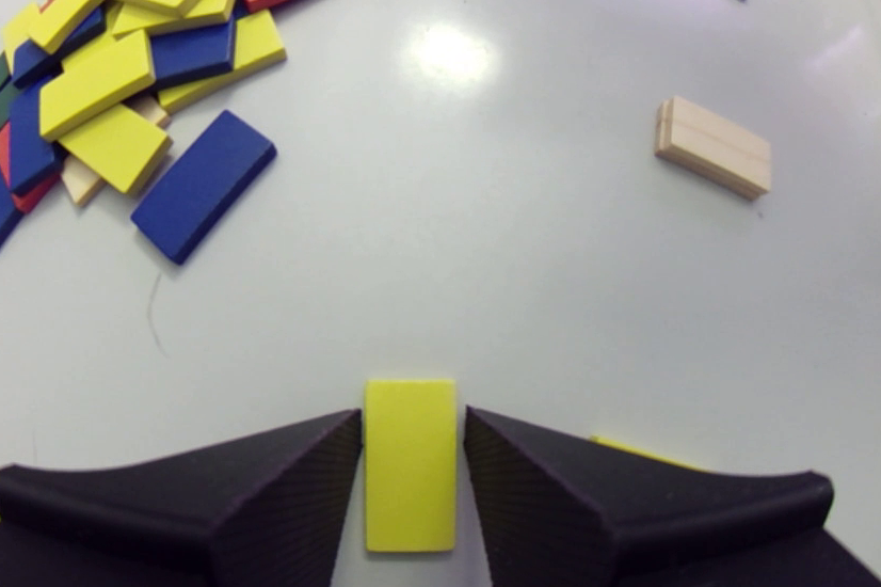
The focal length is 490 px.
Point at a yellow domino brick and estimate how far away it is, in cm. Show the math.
Location: (409, 405)
Endpoints: (366, 465), (455, 465)
Span in pixels = 455 − 366 = 89 px
True span ≈ 2.4 cm
Distance = focal length × true span ÷ span in pixels = 490 × 2.4 ÷ 89 = 13.2 cm
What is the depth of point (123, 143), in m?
0.12
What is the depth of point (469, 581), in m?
0.11
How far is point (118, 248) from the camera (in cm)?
12.3
